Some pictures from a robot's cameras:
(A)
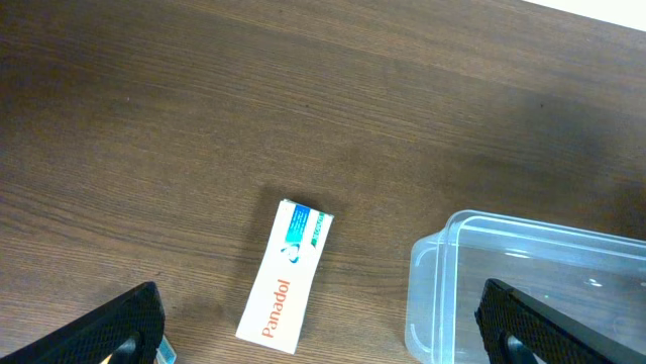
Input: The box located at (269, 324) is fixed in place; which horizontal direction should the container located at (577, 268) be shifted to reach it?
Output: Left.
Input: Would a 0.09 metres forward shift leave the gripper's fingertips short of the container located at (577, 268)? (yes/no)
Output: Yes.
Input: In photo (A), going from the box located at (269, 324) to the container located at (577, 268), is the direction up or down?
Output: Up.
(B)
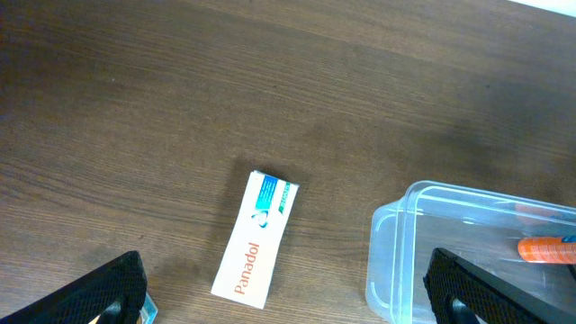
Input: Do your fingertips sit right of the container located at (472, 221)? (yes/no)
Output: No.
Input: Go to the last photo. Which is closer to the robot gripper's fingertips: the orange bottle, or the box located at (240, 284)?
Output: The box.
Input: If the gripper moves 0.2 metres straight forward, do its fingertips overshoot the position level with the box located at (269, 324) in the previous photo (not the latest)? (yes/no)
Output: Yes.
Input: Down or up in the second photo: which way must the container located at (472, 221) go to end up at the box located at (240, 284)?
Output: Down.
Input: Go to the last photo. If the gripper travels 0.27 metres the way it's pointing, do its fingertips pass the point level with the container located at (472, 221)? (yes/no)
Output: Yes.
